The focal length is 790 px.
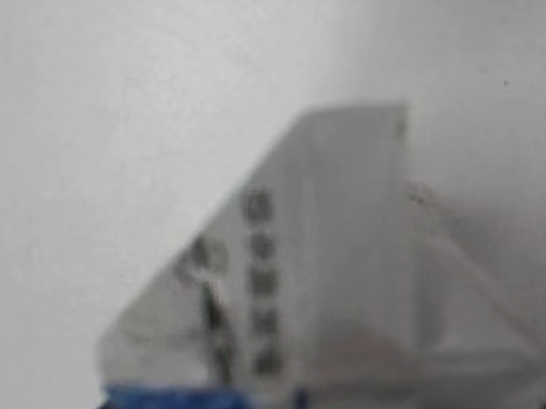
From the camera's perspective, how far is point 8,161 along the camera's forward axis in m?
0.162

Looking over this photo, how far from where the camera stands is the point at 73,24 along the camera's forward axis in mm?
156

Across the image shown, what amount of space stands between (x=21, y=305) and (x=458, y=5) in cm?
10.5

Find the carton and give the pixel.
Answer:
(342, 239)

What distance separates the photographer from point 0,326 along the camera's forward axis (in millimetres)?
168

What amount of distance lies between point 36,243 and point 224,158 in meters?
0.043

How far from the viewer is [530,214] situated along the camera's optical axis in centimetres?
15.0

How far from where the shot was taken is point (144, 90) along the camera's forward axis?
156mm

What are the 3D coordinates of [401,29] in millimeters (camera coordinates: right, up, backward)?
(24, 33, -147)

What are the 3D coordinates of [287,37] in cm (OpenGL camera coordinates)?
(0.3, 3.2, -15.1)

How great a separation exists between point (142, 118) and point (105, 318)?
4.2 cm

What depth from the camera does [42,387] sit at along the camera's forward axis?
169 millimetres

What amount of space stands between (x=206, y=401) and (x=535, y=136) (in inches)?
4.18

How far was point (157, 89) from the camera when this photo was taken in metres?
0.156

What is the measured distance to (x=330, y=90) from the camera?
0.151 metres
